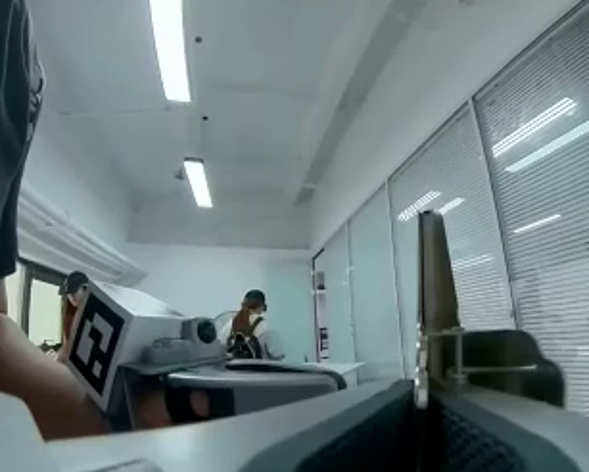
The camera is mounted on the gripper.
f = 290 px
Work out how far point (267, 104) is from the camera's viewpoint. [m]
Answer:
3.32 m.
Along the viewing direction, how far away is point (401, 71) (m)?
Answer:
2.22 m.
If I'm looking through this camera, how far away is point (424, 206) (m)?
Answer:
1.82 m.
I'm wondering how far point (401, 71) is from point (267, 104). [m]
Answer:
1.64 m.
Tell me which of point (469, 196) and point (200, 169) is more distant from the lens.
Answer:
Point (200, 169).
